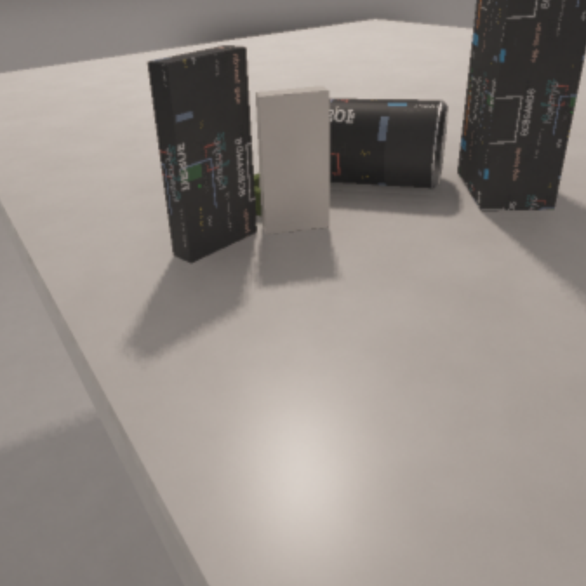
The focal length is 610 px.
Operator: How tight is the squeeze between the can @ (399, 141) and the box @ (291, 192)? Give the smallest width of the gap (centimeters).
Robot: 5
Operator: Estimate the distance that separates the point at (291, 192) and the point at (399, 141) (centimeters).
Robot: 10
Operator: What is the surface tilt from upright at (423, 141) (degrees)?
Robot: 20
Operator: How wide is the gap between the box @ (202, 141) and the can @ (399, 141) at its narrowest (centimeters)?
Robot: 7
